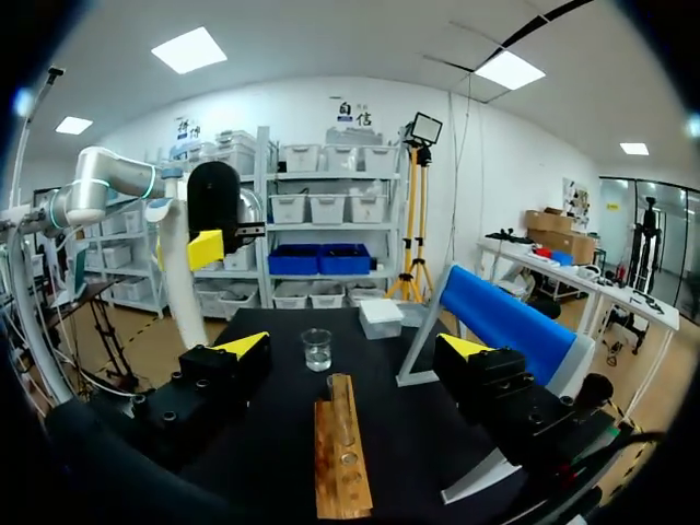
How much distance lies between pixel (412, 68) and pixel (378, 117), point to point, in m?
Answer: Roughly 0.71 m.
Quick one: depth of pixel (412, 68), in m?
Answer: Roughly 1.77 m.
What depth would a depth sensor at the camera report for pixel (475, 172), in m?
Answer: Roughly 2.43 m.
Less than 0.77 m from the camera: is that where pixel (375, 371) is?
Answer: Yes.
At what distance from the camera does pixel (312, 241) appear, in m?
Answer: Roughly 2.41 m.
